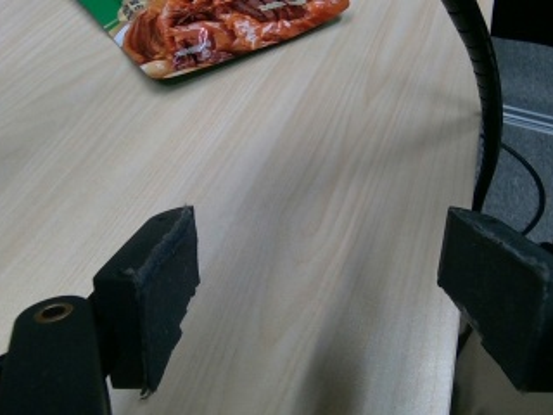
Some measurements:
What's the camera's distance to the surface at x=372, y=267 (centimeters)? 16.4 centimeters
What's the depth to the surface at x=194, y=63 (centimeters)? 23.9 centimeters
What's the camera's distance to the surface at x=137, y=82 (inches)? 9.4 inches
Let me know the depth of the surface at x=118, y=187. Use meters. 0.190 meters
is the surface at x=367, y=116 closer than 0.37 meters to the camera Yep
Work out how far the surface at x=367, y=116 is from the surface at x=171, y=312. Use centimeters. 17.7 centimeters
